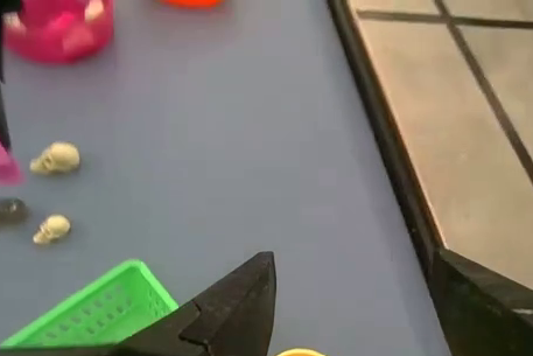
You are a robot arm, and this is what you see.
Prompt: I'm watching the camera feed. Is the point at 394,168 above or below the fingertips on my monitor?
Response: Above

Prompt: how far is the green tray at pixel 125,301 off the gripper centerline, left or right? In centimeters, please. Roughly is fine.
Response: Left by 14 centimeters

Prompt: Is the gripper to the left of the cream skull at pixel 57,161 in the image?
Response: No

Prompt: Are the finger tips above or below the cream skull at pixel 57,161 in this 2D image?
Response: Below

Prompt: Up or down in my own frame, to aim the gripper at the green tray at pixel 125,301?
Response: Down

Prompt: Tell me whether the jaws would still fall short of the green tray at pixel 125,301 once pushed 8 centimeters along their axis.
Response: Yes

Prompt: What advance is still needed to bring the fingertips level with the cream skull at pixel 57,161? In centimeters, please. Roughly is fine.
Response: 19 centimeters

